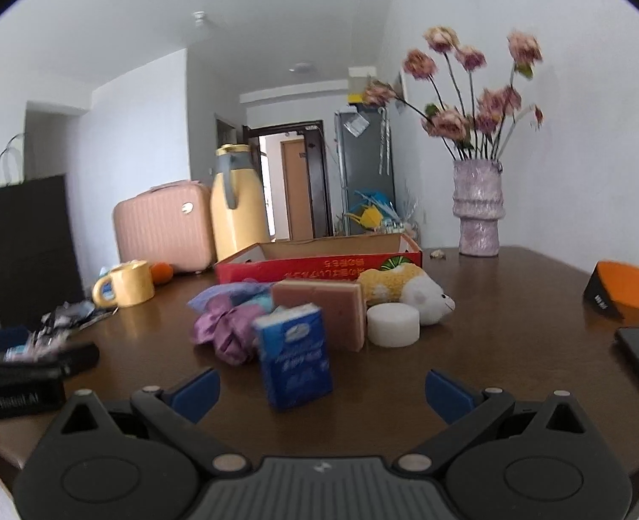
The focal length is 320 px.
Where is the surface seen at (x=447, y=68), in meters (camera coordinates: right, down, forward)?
(0.603, -0.945, 1.238)

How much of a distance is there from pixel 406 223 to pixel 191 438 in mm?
2473

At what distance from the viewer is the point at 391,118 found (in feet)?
9.387

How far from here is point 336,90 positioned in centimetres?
432.6

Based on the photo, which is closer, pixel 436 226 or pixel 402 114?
pixel 436 226

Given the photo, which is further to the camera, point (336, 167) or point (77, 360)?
point (336, 167)

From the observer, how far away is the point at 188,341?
1.263 ft

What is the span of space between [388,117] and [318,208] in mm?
2225

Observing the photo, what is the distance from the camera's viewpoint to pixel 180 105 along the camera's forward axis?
8.862 ft

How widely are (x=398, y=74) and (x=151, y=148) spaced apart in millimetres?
2444

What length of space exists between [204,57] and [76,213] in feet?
7.751

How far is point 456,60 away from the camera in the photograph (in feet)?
3.598

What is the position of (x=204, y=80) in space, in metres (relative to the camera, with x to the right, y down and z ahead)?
(-1.321, -2.123, 3.075)

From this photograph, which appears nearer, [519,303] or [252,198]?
[519,303]

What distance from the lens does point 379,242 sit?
0.686 metres

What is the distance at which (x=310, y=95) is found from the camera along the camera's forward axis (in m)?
4.532

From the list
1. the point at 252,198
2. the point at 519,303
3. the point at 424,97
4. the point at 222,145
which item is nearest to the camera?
the point at 519,303

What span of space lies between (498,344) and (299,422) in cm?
22.7

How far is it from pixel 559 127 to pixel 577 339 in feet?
1.903

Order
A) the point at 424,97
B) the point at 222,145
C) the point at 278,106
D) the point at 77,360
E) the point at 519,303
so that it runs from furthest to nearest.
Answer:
1. the point at 278,106
2. the point at 222,145
3. the point at 424,97
4. the point at 519,303
5. the point at 77,360

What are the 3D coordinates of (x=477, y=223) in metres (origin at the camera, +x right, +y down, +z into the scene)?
(0.383, -0.096, 0.702)

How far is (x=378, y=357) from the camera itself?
0.307 metres

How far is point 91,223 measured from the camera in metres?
3.001
